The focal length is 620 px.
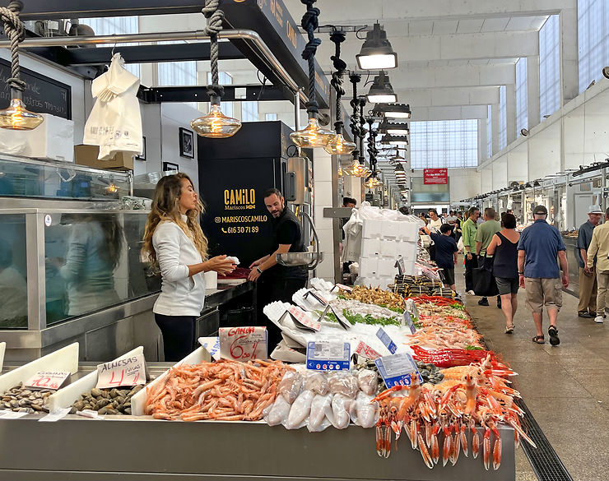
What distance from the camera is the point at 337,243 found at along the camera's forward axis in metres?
8.95

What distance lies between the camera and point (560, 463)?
404 centimetres

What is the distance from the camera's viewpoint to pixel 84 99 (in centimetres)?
729

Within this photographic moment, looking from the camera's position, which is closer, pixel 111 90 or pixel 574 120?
pixel 111 90

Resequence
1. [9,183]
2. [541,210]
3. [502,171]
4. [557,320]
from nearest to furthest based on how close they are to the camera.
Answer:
1. [9,183]
2. [541,210]
3. [557,320]
4. [502,171]

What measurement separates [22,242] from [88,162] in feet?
10.2

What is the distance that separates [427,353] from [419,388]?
3.44ft

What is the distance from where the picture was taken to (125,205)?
15.7 feet

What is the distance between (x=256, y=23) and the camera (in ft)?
13.1

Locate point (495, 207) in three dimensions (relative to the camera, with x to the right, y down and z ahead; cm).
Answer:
(801, -138, 2614)

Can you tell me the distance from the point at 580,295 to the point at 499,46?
10.3 meters

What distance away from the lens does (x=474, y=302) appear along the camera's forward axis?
12.0m

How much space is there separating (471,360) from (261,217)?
247 inches

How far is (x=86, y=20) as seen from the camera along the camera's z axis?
27.7 feet

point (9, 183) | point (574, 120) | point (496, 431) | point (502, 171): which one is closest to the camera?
point (496, 431)

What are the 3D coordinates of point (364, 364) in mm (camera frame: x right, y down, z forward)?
(286, 588, 2955)

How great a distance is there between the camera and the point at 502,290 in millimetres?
8828

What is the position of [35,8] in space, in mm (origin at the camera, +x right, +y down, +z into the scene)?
(-1630, -1408, 3789)

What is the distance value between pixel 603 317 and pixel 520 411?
777cm

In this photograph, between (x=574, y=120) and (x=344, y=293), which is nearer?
(x=344, y=293)

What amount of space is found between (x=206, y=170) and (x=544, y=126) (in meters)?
14.4

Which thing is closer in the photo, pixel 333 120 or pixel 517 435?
pixel 517 435

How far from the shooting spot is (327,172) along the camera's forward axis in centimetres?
1123
